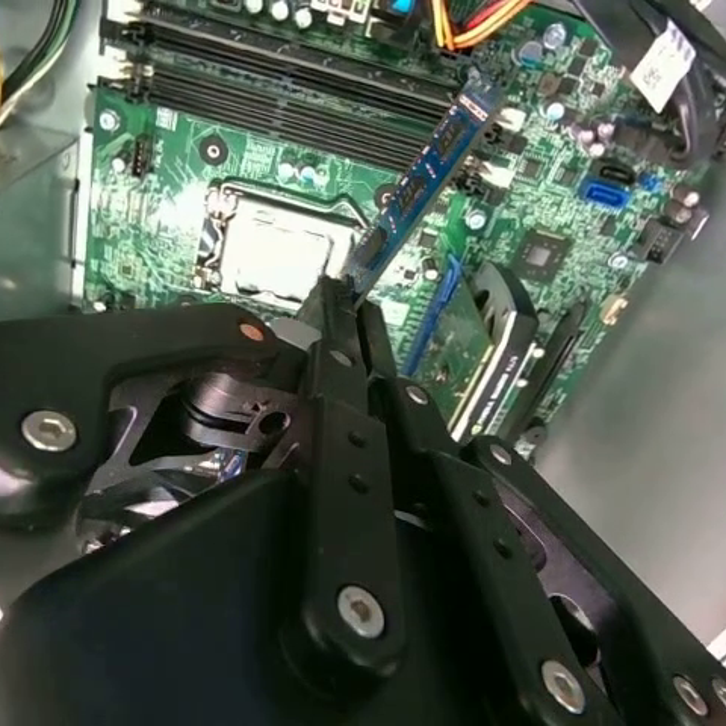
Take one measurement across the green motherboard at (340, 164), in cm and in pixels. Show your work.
Physical size ≈ 24.1 cm
Opposite edges: (100, 86), (649, 266)
Size in pixels = √((649 − 100)² + (266 − 86)²) = 578 px
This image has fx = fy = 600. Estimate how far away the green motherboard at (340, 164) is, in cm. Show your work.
Depth = focal length × physical size ÷ size in pixels = 600 × 24.1 ÷ 578 = 25.0 cm
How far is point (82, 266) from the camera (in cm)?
28.7
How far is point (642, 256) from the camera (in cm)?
25.0
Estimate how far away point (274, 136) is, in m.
0.239
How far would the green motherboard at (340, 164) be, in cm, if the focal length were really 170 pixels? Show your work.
Depth = focal length × physical size ÷ size in pixels = 170 × 24.1 ÷ 578 = 7.1 cm
